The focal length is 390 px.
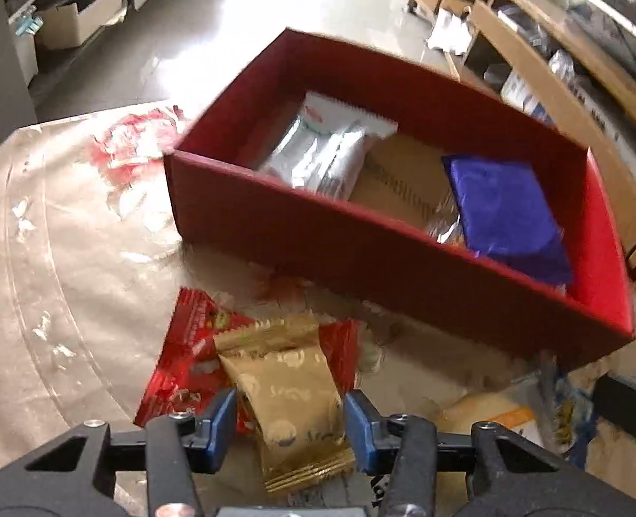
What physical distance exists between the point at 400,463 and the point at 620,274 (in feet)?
0.738

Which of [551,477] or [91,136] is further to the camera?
[91,136]

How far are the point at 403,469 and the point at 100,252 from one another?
0.212 meters

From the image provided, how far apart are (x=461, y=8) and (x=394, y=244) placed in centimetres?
108.4

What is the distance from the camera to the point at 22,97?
0.418 metres

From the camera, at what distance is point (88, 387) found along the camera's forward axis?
170 millimetres

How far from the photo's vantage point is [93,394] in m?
0.169

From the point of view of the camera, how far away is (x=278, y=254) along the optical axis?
215mm

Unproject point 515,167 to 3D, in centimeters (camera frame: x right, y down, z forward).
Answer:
(14.4, -7.0, 25.6)

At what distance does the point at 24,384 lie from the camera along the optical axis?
0.161 metres

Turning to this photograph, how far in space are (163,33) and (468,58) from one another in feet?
2.698

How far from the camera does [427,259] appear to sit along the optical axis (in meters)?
0.182

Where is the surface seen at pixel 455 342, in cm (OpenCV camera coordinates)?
(8.6, 5.0, 22.8)

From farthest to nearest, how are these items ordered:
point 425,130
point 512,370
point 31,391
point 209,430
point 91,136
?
point 425,130 > point 91,136 > point 512,370 > point 31,391 > point 209,430

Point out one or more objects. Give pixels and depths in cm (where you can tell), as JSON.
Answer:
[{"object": "red snack packet", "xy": [187, 357], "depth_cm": 16.7}, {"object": "gold snack packet", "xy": [287, 389]}, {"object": "red box", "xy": [393, 268], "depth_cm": 19.5}]

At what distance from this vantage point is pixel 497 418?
0.161 meters

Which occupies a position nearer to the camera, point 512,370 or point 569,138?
point 512,370

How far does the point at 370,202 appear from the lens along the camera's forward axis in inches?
10.71
